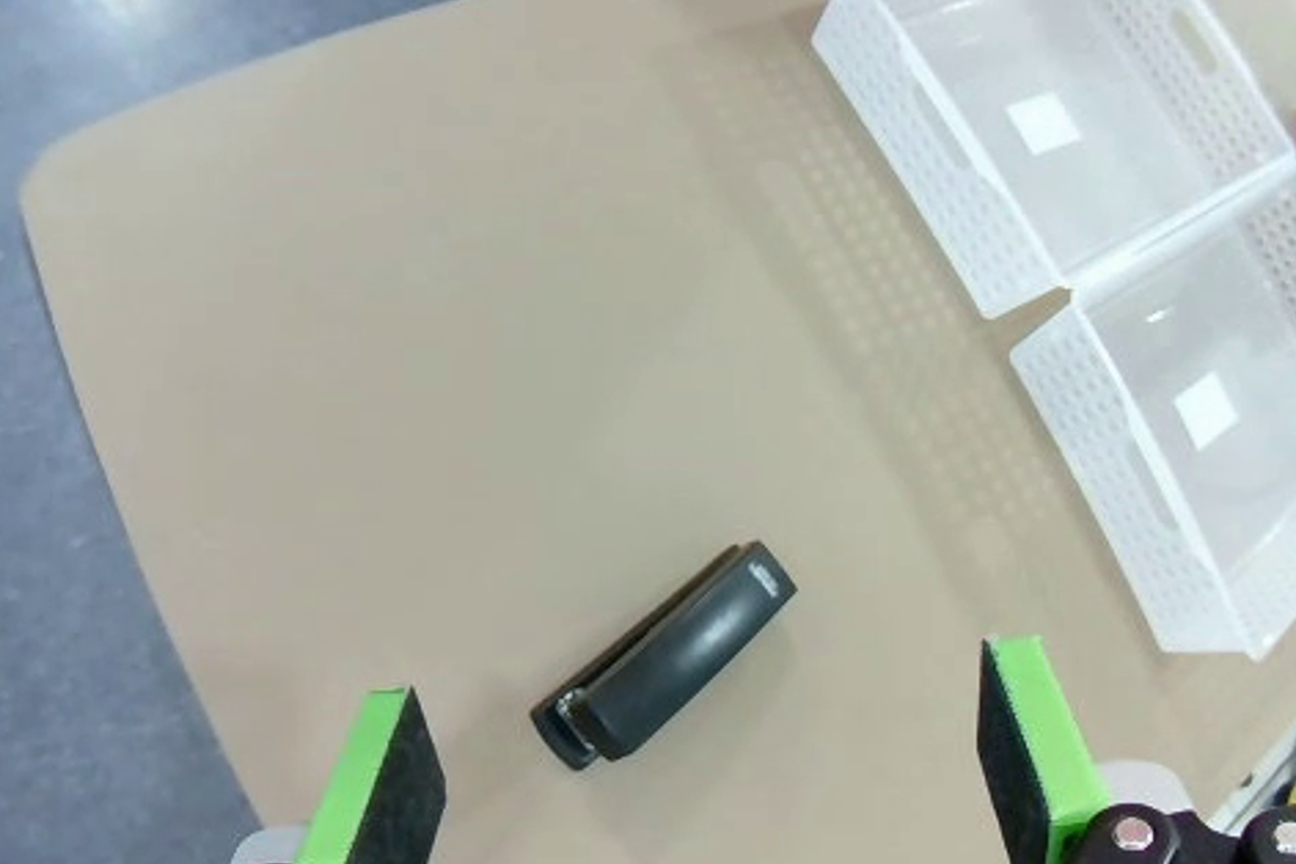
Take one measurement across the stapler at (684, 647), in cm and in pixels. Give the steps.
True span ≈ 12.1 cm
Endpoints: (556, 752), (782, 568)
Span in the image = sqrt((782 - 556)^2 + (752 - 568)^2) = 291 px
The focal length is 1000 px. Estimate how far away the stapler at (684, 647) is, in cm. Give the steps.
Depth = focal length * true span / span in the image = 1000 * 12.1 / 291 = 41.6 cm
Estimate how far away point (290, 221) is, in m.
0.44
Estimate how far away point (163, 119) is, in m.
0.44
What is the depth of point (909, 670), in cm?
45.5
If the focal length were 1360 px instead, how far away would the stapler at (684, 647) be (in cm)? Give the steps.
Depth = focal length * true span / span in the image = 1360 * 12.1 / 291 = 56.5 cm
